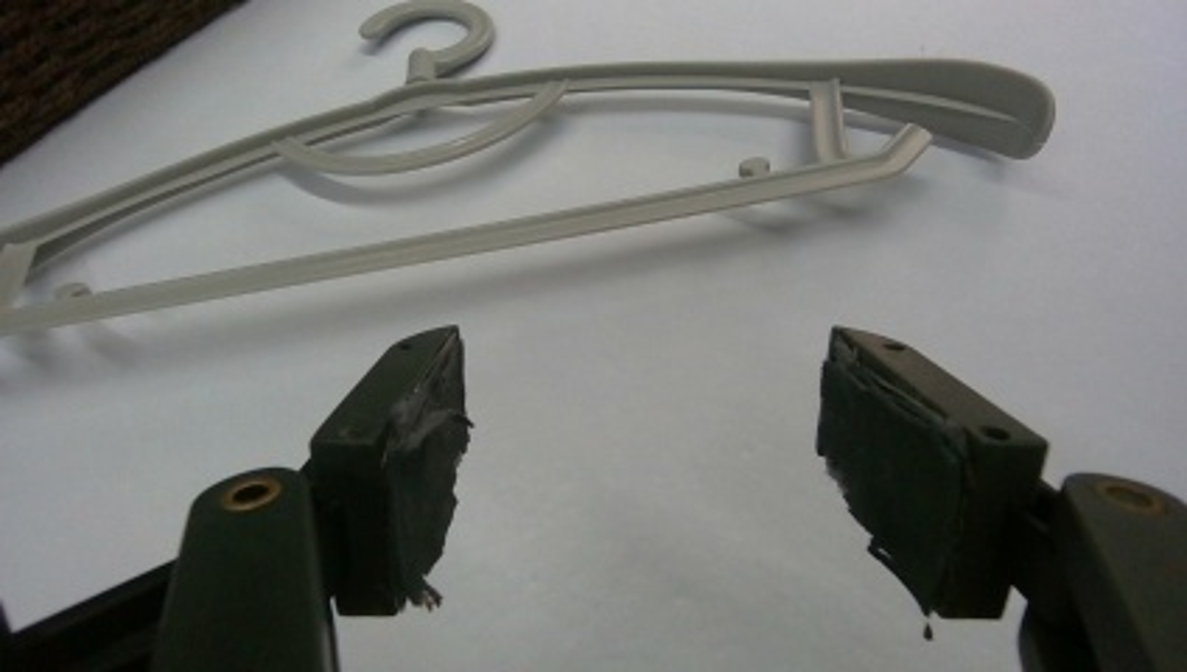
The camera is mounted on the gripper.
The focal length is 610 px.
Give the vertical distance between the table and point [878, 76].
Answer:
2.0 centimeters
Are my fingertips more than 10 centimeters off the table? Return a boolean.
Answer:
false
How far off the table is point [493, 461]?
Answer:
0.0 centimeters
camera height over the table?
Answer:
16.4 centimeters
